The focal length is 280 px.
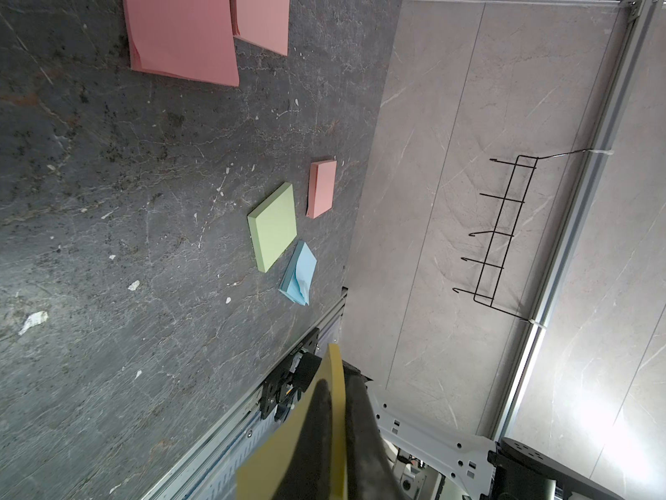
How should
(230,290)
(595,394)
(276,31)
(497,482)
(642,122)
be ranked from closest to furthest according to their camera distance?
(276,31) < (230,290) < (497,482) < (642,122) < (595,394)

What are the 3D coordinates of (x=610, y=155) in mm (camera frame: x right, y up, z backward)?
(581, 184, -562)

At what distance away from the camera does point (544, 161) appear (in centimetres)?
61.0

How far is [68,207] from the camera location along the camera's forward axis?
0.494 ft

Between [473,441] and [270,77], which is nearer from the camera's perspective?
[270,77]

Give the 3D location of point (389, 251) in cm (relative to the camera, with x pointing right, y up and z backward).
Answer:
(15.7, -0.1, -77.3)

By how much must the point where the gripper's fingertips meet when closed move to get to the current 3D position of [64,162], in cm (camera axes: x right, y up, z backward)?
(-13.9, 8.8, -4.7)

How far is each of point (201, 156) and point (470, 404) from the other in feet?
2.78

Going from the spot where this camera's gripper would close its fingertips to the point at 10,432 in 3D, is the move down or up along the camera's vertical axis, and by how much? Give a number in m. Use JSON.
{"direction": "down", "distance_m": 0.044}

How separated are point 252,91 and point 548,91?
66.9cm

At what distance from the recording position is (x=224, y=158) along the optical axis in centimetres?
24.2

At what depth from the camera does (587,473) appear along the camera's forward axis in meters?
0.68

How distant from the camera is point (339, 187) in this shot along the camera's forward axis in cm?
54.2

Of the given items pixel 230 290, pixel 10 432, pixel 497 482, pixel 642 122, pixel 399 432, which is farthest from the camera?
pixel 642 122

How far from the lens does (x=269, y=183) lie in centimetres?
31.5

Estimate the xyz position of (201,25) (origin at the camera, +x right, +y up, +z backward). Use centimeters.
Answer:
(-8.7, 14.0, -18.2)

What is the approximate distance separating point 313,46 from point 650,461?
103.9 cm

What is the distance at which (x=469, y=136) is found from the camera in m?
0.66

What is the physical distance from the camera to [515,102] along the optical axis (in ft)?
2.01

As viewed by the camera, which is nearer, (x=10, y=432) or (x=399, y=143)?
(x=10, y=432)

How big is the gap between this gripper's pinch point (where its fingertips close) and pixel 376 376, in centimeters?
82.4

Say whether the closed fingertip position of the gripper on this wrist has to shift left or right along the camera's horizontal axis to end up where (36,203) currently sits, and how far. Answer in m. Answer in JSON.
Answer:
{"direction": "left", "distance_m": 0.146}

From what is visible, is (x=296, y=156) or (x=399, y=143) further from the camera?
(x=399, y=143)

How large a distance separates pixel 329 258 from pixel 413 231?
274 millimetres

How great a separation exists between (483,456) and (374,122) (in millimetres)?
609

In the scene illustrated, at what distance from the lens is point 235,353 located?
0.35 metres

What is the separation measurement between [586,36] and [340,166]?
1.898 ft
